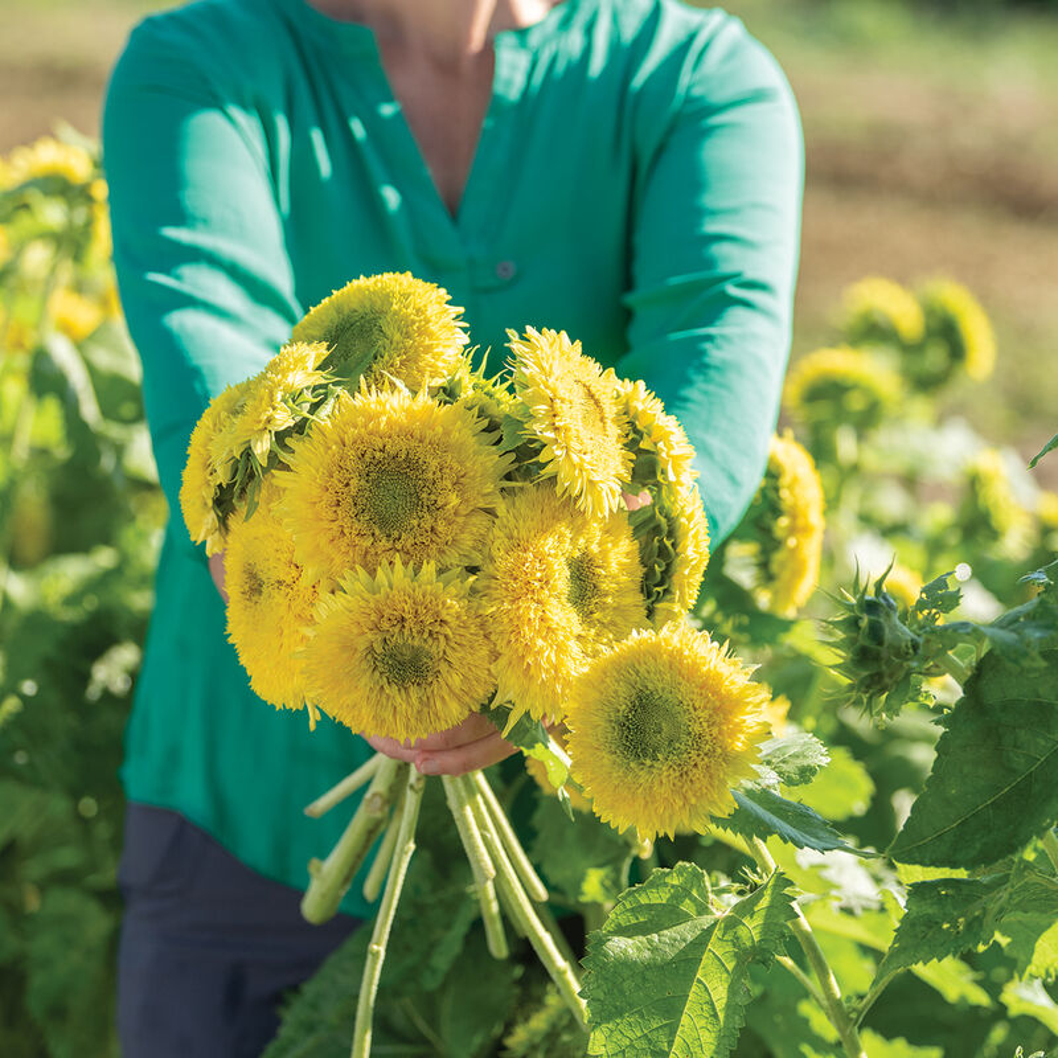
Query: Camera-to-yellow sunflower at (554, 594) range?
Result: Roughly 1031 mm.
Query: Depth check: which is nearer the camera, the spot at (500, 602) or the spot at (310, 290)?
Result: The spot at (500, 602).
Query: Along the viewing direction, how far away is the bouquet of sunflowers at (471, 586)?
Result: Roughly 1026 mm.
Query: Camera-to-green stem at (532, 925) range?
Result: Roughly 1188 mm.
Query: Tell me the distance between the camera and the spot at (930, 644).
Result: Roughly 1020 mm.
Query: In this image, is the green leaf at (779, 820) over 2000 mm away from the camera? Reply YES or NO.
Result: NO.
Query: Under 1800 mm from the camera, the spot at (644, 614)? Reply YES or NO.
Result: YES.
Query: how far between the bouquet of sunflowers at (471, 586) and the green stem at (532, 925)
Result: Roughly 267 mm.
